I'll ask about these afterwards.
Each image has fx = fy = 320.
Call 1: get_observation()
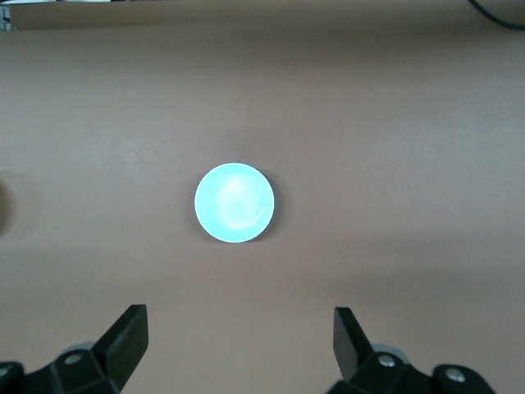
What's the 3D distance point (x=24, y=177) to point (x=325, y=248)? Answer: My estimate is 522mm.
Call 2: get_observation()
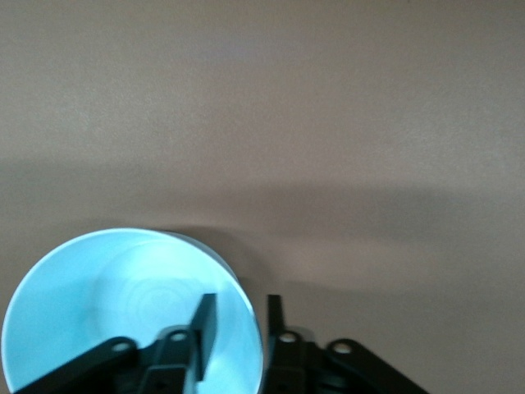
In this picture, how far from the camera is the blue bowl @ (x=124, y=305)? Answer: Depth: 181mm.
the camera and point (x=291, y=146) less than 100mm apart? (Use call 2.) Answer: Nope
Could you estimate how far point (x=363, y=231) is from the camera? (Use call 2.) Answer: It's 183mm away.
